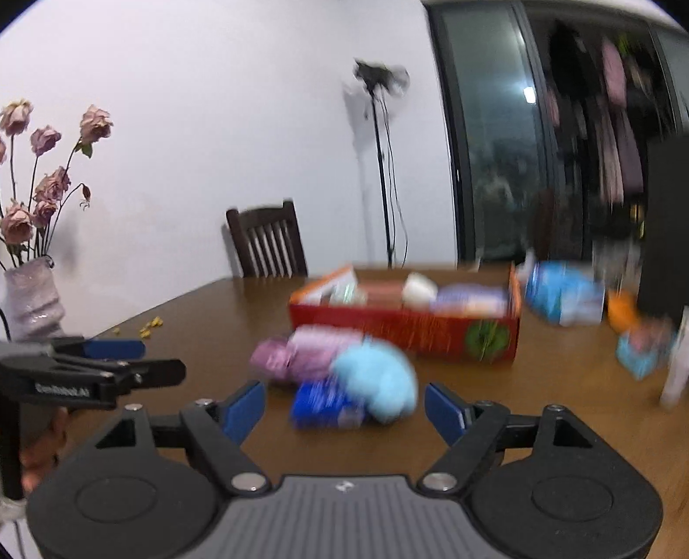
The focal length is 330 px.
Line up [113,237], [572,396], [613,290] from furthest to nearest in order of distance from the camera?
[113,237] > [613,290] > [572,396]

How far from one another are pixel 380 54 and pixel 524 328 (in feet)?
6.673

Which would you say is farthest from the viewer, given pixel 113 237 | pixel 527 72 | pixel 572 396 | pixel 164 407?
pixel 527 72

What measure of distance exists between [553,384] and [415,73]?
2.016m

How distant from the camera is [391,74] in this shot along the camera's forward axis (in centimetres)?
152.5

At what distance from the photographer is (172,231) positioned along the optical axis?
89.2cm

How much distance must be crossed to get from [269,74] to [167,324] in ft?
3.877

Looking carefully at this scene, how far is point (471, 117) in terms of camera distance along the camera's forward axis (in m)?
1.750

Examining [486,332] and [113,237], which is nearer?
[486,332]

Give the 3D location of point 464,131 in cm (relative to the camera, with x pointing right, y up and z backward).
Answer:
(73.5, 93.0, -177.6)

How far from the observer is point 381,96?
1.792 meters

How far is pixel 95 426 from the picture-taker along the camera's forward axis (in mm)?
298

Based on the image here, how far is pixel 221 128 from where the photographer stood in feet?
3.410

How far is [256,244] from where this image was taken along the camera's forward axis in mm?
1179

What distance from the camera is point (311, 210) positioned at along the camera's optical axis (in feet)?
5.240

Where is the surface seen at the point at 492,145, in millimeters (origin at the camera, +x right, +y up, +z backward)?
(904, 852, -1756)

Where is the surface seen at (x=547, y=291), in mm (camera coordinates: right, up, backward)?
(341, -12, -472)

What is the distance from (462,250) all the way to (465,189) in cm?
38.6

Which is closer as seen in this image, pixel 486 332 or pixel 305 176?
pixel 486 332

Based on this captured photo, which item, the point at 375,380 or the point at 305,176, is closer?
the point at 375,380

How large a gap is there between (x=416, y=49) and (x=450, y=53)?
21.8cm

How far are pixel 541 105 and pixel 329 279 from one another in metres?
1.850

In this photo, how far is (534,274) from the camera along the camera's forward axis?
0.528m
